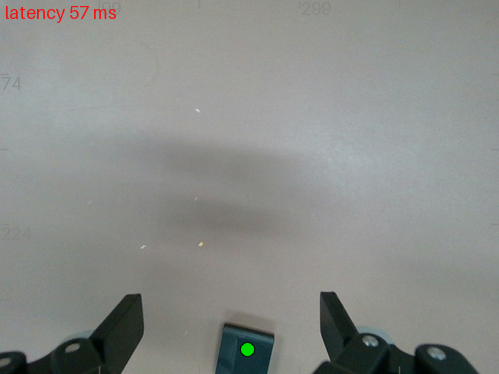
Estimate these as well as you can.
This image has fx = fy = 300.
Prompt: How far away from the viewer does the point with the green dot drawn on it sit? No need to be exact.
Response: 41 cm.

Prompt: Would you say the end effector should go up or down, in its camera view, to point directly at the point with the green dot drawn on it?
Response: Down.

